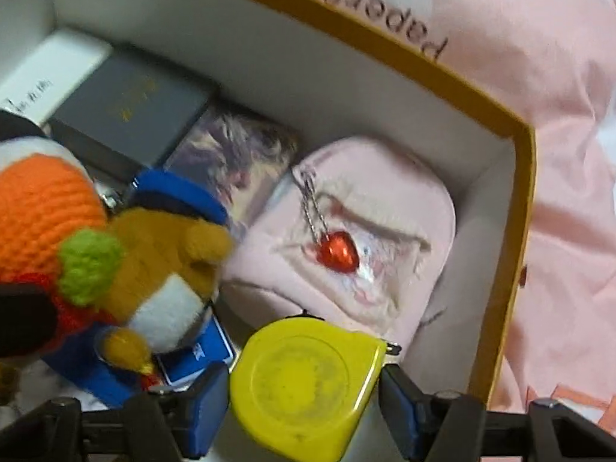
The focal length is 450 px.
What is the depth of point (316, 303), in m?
0.190
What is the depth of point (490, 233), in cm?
19.0
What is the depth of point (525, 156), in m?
0.186
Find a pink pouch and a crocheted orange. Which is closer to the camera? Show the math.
Pink pouch: pixel (378, 194), depth ≈ 21.8 cm
Crocheted orange: pixel (18, 224), depth ≈ 9.4 cm
Depths: 9.4 < 21.8
Closer: crocheted orange
